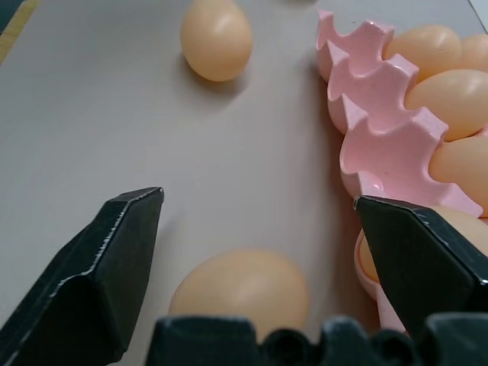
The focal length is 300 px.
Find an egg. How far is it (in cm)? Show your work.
Position in the image: (216, 34)
Edge pixels: (181, 40), (252, 40)
Size in pixels = 252 - 181 = 71 px
Physical size ≈ 3.8 cm
Distance from the camera = focal length * physical size / size in pixels = 300 * 3.8 / 71 = 16.1 cm
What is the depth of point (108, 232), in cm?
6.4
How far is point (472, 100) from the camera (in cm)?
16.0
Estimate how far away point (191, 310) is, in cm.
9.5
